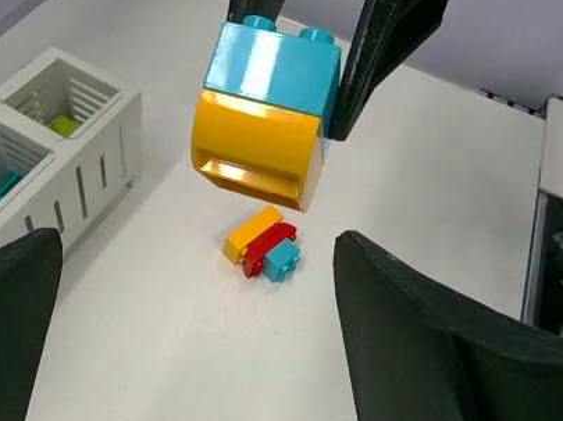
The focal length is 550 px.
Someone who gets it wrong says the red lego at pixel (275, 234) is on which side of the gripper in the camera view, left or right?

left

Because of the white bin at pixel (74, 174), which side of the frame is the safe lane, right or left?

right

